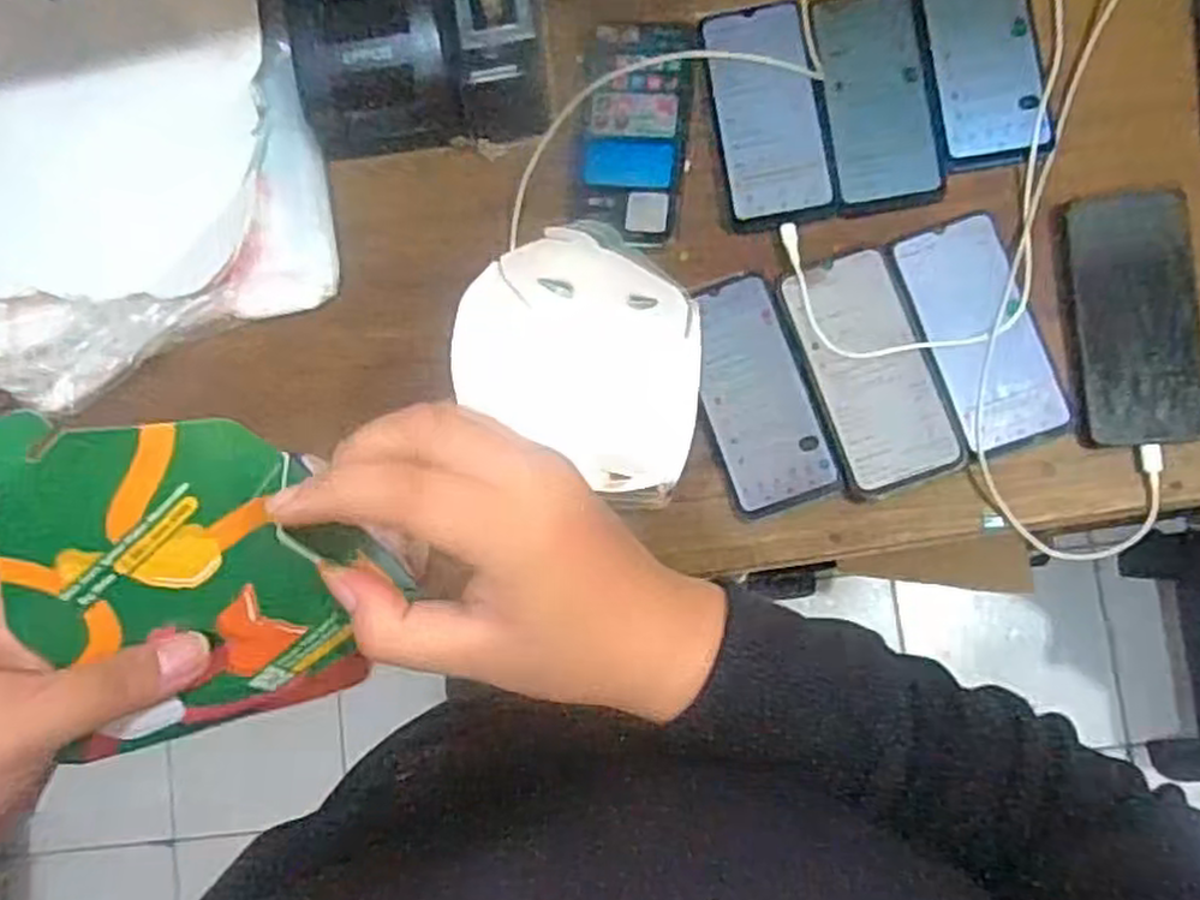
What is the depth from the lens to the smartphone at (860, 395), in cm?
59.9
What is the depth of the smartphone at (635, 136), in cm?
63.3
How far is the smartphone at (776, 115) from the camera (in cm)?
61.9
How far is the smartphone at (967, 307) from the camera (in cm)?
59.5
